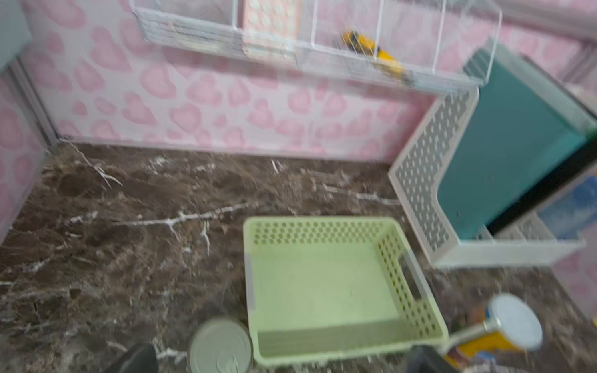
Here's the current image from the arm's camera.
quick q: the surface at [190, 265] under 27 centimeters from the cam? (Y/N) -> N.
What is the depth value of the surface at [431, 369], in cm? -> Roughly 8.5 centimeters.
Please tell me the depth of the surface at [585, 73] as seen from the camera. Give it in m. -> Roughly 0.688 meters.
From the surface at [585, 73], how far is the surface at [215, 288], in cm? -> Roughly 93.2 centimeters.
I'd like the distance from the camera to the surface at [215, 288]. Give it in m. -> Roughly 0.428 meters.
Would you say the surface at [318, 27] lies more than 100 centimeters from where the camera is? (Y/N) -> N.
